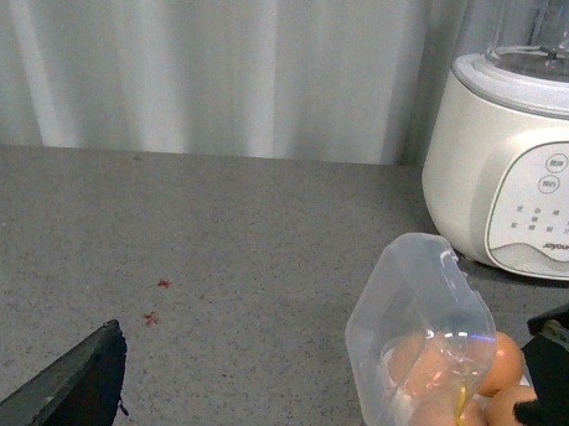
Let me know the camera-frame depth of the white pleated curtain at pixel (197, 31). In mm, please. The white pleated curtain at pixel (197, 31) appears at a camera distance of 628 millimeters.
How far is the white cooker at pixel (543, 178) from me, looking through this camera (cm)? From the lens, the white cooker at pixel (543, 178) is about 40.5 centimeters away.
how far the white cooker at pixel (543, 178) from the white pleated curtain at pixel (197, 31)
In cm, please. distance from the white cooker at pixel (543, 178) to the white pleated curtain at pixel (197, 31) is roughly 43.9 centimeters
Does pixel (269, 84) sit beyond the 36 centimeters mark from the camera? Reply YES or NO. YES
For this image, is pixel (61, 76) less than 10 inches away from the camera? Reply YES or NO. NO
